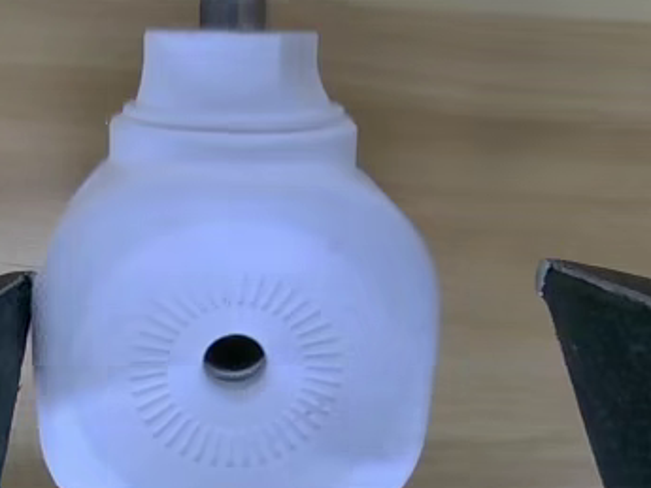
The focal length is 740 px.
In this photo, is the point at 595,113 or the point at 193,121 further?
the point at 595,113

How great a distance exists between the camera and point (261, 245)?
90 millimetres

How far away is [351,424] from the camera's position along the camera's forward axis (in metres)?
0.100

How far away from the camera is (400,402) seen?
0.102 m

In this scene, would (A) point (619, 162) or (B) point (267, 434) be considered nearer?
(B) point (267, 434)

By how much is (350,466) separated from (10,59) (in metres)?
0.086

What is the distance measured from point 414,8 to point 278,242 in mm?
57

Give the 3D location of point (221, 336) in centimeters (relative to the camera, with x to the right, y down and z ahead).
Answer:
(-1.3, 1.2, 9.3)

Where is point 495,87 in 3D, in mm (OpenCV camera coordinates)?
(29, -27, 132)

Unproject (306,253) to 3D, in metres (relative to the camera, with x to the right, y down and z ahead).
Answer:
(-0.003, 0.001, 0.092)

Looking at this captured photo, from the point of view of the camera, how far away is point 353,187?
0.097m

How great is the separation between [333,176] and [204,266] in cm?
2.0

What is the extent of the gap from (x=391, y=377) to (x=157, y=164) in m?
0.041

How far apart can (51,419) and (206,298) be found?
0.091 ft

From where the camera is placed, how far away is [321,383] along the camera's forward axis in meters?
0.097

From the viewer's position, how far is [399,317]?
0.099 meters

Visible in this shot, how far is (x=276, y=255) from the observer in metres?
0.091

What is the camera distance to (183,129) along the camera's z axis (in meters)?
0.091

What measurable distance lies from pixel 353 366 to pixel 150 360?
26mm

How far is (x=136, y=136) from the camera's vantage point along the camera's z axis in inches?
3.65

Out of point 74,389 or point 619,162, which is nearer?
point 74,389
